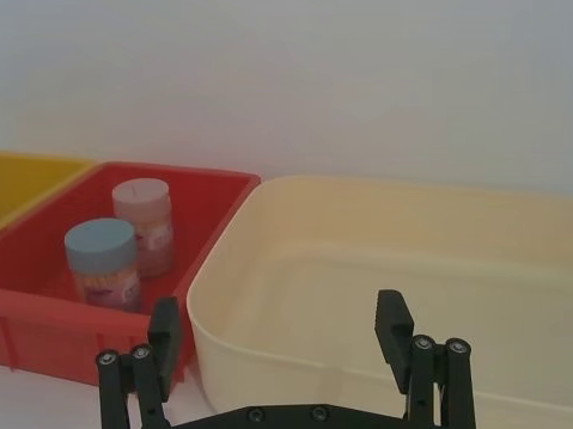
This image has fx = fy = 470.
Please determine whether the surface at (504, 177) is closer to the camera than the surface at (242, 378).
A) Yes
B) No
B
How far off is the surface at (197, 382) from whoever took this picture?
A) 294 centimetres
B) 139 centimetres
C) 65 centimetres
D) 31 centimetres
D
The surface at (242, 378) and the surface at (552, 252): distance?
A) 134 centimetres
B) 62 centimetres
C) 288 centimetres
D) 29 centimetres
D
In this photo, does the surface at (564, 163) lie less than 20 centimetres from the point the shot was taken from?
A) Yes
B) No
B
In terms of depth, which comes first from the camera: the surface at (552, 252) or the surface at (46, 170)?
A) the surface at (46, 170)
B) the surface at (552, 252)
B
